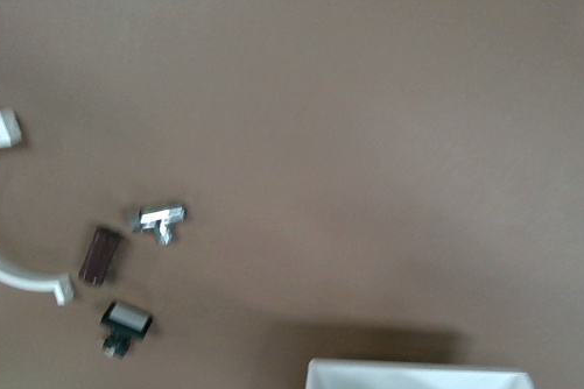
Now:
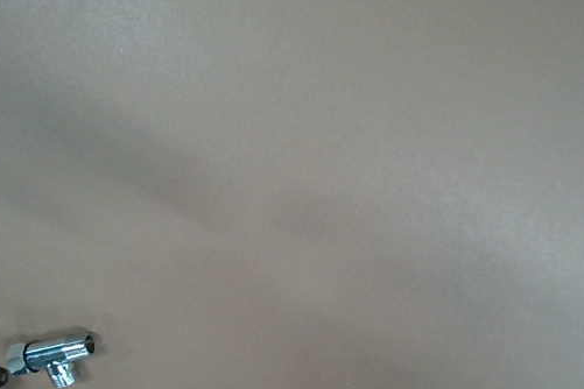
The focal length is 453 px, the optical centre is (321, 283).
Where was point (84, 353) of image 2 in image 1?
[180, 218]
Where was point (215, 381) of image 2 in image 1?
[270, 245]
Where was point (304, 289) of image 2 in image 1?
[338, 173]
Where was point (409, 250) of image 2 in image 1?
[414, 145]
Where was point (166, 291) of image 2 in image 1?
[238, 173]
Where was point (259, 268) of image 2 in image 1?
[306, 156]
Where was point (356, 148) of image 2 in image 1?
[377, 66]
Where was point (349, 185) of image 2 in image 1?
[372, 94]
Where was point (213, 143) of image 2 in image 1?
[277, 61]
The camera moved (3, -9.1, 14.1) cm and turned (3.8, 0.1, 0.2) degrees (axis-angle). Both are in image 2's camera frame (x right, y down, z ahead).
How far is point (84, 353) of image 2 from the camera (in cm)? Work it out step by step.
In image 1: (180, 218)
Lens distortion: small
Corrected for the turn = (180, 218) rotated by (-3.8, -0.1, -0.2) degrees = (180, 249)
Disparity in y = 249 − 353 = -104 px
Pixels from centre = 249 − 283 = -34 px
Depth = (focal length × move down − pixels from centre × move ahead) ÷ disparity = (453 × (-9.1) − (-34) × 14.1) ÷ (-104) = (-4122.3 − (-479.4)) ÷ (-104) = -3642.9 ÷ (-104) = 35.0 cm
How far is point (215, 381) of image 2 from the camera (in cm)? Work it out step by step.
In image 1: (270, 245)
Lens distortion: small
Corrected for the turn = (270, 245) rotated by (-3.8, -0.1, -0.2) degrees = (269, 275)
Disparity in y = 275 − 381 = -106 px
Pixels from centre = 275 − 283 = -8 px
Depth = (focal length × move down − pixels from centre × move ahead) ÷ disparity = (453 × (-9.1) − (-8) × 14.1) ÷ (-106) = (-4122.3 − (-112.8)) ÷ (-106) = -4009.5 ÷ (-106) = 37.8 cm
